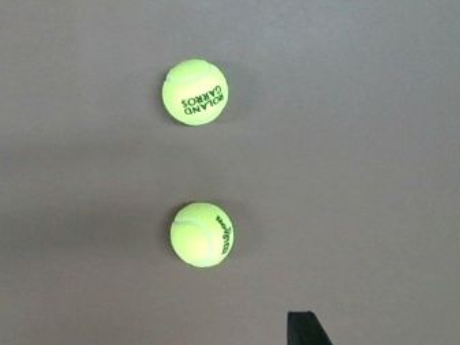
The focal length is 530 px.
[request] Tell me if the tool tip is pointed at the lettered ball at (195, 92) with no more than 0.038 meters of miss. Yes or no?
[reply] No.
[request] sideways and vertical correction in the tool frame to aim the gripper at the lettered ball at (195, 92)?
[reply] Move 43 millimeters right and 55 millimeters up.
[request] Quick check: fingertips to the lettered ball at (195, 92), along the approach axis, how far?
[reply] About 368 millimeters along the axis.
